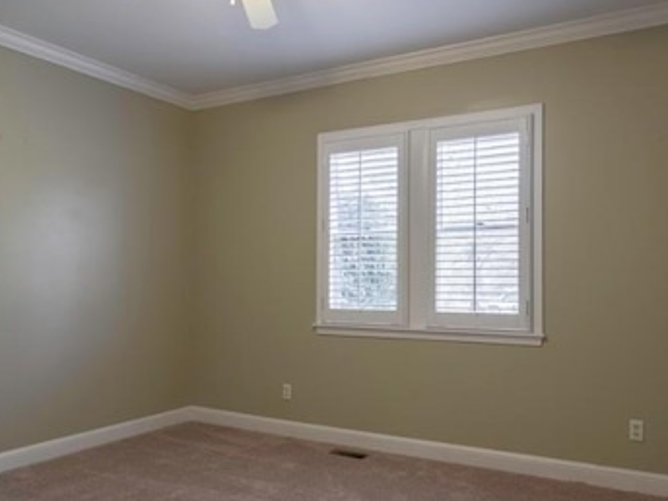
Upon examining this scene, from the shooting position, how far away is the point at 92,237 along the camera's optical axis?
4.47 metres

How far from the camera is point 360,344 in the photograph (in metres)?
4.38

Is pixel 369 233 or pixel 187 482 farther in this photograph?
pixel 369 233

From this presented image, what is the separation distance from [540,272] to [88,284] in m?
3.08

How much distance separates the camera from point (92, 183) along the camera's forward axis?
4.49 metres

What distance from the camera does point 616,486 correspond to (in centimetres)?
338

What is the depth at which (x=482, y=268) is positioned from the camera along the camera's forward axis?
387 cm

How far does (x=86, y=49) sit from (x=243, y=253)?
180 centimetres

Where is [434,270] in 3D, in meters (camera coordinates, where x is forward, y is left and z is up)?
(4.06, -0.67, -0.14)

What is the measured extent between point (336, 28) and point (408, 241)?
56.1 inches

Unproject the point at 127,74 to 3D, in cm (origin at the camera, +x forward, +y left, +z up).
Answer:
(469, 152, 129)

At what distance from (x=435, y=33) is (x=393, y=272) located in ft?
5.12

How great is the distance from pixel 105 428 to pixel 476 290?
283 centimetres

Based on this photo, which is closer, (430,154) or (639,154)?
(639,154)

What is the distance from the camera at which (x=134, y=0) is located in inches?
136

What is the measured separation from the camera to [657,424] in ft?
10.9

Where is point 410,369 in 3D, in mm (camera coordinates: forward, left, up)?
(4145, -528, -819)

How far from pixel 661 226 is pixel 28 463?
409 cm

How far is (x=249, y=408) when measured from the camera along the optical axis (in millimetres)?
4866

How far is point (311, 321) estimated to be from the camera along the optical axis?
15.1 ft
